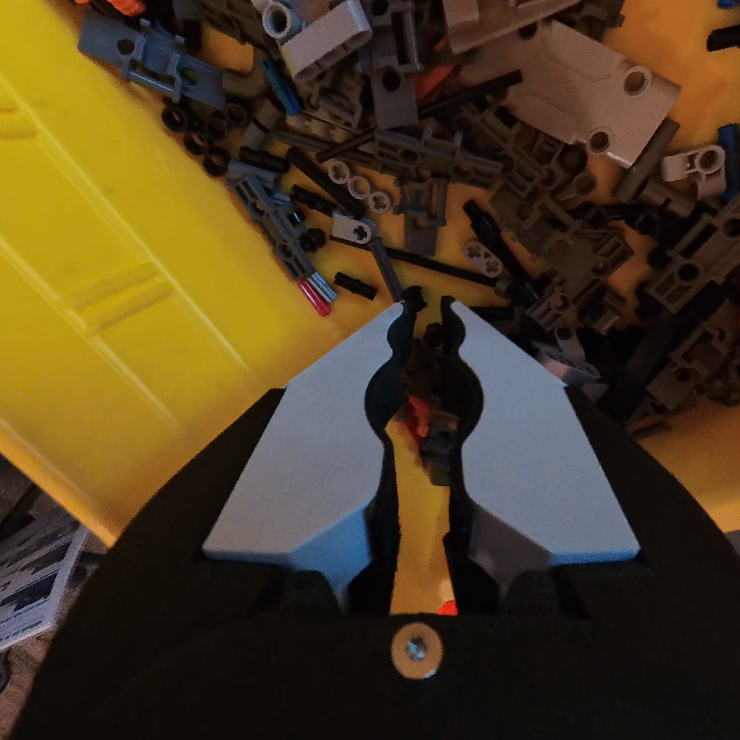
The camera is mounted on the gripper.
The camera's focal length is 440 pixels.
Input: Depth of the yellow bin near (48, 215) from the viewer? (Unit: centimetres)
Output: 11.2
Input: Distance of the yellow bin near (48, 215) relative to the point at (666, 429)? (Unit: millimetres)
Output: 188
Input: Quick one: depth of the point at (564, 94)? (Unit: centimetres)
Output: 11.0
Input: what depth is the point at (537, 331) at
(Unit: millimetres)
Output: 152
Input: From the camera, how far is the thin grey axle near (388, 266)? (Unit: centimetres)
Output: 15.1
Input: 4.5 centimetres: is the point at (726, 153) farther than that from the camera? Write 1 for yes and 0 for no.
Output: 1
